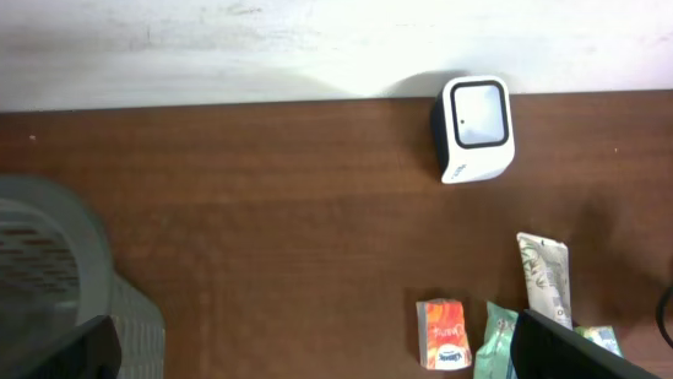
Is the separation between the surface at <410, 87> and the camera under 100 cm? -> yes
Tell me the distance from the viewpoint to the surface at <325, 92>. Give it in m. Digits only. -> 0.59
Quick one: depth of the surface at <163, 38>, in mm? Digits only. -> 449
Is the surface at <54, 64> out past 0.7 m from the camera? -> no
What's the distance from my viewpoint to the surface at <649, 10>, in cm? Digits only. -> 49
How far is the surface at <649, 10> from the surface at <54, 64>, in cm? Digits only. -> 72
